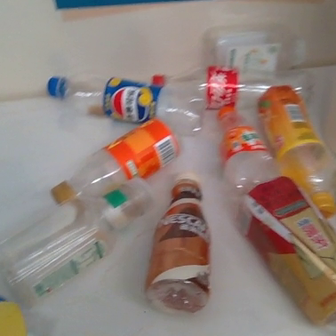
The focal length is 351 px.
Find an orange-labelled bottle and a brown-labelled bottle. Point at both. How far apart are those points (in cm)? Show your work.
Orange-labelled bottle: pixel (139, 150), depth: about 39.5 cm
Brown-labelled bottle: pixel (179, 248), depth: about 30.6 cm
Gap in the image plane: about 10.7 cm
Depth gap = 39.5 - 30.6 = 8.9 cm
Distance = sqrt(gap in the image plane^2 + depth gap^2) = sqrt(10.7^2 + 8.9^2) = 13.9 cm
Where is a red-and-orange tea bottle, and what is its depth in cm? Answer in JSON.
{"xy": [303, 244], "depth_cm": 31.1}
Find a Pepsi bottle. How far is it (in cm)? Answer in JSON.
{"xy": [125, 99], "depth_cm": 47.2}
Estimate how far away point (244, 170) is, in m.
0.388
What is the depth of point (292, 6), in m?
0.556
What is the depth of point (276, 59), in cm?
56.4
